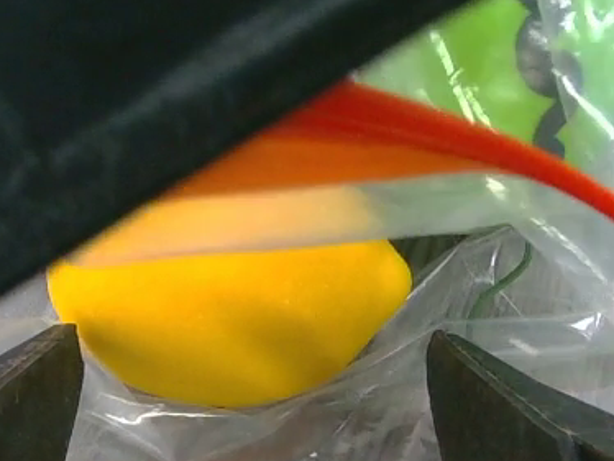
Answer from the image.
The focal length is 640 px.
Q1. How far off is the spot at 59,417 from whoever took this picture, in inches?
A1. 5.1 in

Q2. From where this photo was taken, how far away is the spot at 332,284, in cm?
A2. 15.2 cm

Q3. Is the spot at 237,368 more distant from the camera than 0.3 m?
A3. no

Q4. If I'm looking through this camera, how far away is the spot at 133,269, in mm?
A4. 145 mm

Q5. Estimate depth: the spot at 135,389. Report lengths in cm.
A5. 16.9 cm

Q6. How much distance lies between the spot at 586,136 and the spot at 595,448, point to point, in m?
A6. 0.147 m

